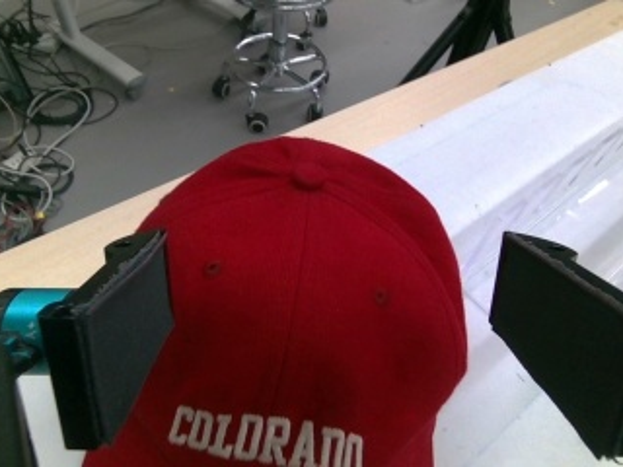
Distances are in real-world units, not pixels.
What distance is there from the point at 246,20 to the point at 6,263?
152.4cm

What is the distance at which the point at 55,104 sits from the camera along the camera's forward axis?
130.1 centimetres

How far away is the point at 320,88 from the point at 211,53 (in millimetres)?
447

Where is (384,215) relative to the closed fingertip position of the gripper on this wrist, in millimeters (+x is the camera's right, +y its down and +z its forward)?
(29, -16, 78)

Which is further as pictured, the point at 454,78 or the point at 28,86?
the point at 28,86

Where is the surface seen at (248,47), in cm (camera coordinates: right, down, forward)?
(-22.4, -65.6, 147.8)

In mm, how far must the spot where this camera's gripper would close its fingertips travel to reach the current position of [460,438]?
173

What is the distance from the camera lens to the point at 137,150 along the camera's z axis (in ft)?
4.048

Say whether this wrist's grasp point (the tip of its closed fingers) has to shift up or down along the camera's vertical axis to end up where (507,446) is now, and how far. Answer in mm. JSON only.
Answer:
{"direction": "down", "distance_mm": 107}

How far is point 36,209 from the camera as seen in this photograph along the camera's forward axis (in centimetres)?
104.4

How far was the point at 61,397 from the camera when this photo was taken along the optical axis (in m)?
0.068

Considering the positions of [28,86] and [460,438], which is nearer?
[460,438]

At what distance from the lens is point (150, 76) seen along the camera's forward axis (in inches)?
57.18

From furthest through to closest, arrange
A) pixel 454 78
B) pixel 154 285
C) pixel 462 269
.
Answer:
pixel 454 78 → pixel 462 269 → pixel 154 285

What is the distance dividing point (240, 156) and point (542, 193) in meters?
0.238

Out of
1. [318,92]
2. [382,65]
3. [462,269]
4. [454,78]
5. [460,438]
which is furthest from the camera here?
[382,65]

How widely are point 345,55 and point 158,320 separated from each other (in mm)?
1708

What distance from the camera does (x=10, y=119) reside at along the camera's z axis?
1202mm

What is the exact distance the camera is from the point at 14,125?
3.906 feet

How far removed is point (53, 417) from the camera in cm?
21.4

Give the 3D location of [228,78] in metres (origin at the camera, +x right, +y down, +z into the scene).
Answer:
(-0.275, -0.513, 1.386)

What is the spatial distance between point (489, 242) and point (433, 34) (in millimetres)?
1765

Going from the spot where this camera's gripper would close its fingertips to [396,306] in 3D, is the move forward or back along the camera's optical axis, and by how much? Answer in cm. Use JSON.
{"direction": "forward", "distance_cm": 5.5}

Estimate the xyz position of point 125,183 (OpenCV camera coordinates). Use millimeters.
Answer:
(-520, -139, 1153)

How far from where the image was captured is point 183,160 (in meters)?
1.229

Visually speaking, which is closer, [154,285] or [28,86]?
[154,285]
